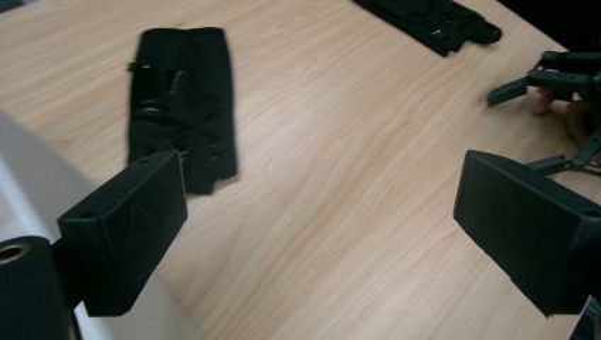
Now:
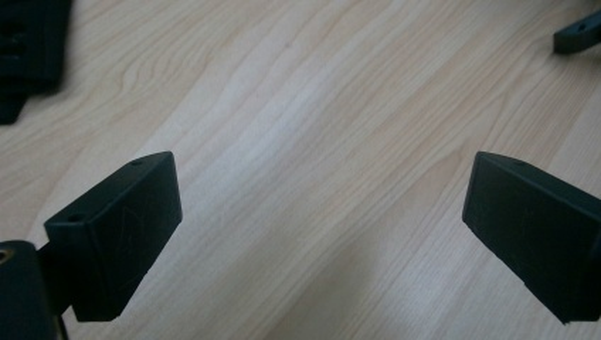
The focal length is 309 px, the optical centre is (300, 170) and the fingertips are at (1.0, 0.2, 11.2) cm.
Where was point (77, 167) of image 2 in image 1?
[248, 226]
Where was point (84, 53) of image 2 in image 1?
[243, 149]
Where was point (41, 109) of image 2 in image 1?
[224, 186]
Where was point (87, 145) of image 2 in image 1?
[252, 211]
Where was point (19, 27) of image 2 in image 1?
[216, 136]
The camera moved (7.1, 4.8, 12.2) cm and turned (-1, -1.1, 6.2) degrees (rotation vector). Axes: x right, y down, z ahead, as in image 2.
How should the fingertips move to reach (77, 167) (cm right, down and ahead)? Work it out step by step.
Same point in image 1: (248, 226)
Lens distortion: small
Without the rotation = (248, 226) rotated by (1, 1.1, -6.2) degrees = (260, 225)
Shift in x = 260 - 77 = 183 px
Pixels from centre = 260 - 300 = -40 px
Depth = (focal length · move right - pixels from centre · move ahead) / shift = (309 · 7.1 - (-40) · 12.2) / 183 = (2193.9 - (-488)) / 183 = 2681.9 / 183 = 14.7 cm
Right of the camera ≈ -10.8 cm
Down from the camera ≈ -0.1 cm
From the fingertips = (right, down, depth) - fingertips = (-10.8, -0.1, 14.7) - (1.0, 0.2, 11.2) = (-11.8, -0.3, 3.5) cm
Between the fingers? no
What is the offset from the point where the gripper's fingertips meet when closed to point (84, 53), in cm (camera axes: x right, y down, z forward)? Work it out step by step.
Same point in image 1: (243, 149)
Lens distortion: small
Without the rotation = (243, 149) rotated by (1, 1.1, -6.2) degrees = (247, 150)
Shift in x = 247 - 84 = 163 px
Pixels from centre = 247 - 300 = -53 px
Depth = (focal length · move right - pixels from centre · move ahead) / shift = (309 · 7.1 - (-53) · 12.2) / 163 = (2193.9 - (-646.6)) / 163 = 2840.5 / 163 = 17.4 cm
Right of the camera ≈ -12.3 cm
Down from the camera ≈ -6.7 cm
From the fingertips = (right, down, depth) - fingertips = (-12.3, -6.7, 17.4) - (1.0, 0.2, 11.2) = (-13.3, -6.9, 6.2) cm
Between the fingers? no
